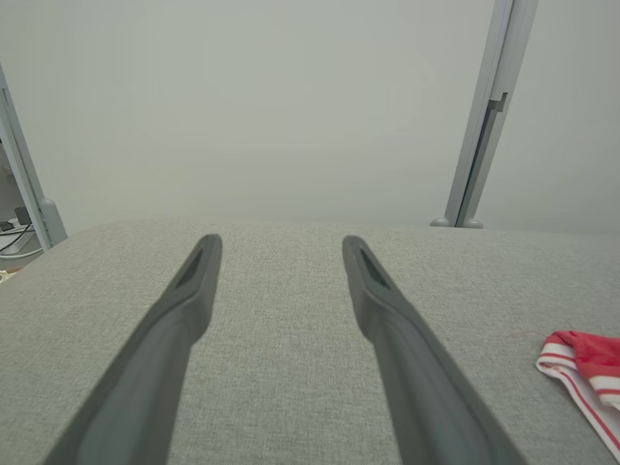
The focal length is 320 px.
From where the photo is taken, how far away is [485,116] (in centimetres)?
63.5

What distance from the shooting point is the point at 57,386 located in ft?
0.662

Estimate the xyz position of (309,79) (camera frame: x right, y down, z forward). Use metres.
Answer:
(-0.002, -0.298, 0.600)

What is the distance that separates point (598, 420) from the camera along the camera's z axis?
7.46 inches

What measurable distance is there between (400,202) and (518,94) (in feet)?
0.968

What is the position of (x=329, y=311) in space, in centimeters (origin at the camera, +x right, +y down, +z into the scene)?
(1.6, 6.5, 26.7)

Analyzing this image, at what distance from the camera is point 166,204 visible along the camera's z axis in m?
0.758

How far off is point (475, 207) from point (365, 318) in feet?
2.390

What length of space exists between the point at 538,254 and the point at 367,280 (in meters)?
0.363

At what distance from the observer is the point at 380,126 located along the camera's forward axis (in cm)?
63.7

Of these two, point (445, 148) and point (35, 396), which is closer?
point (35, 396)

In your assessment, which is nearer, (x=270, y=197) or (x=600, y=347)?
(x=600, y=347)

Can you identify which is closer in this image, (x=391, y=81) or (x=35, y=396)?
(x=35, y=396)

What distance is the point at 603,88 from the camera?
1.902 feet

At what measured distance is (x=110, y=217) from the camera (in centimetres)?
78.7

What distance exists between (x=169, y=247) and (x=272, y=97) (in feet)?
1.308

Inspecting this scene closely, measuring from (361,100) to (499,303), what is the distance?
1.537 ft

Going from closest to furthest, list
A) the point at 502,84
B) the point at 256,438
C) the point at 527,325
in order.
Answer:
the point at 256,438
the point at 527,325
the point at 502,84

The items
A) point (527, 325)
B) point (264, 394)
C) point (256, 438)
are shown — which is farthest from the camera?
point (527, 325)

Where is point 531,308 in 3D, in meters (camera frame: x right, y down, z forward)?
(0.185, 0.063, 0.273)

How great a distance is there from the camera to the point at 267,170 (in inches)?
27.47

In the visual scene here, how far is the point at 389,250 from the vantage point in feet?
1.165

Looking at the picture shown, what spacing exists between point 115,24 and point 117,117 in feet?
0.599
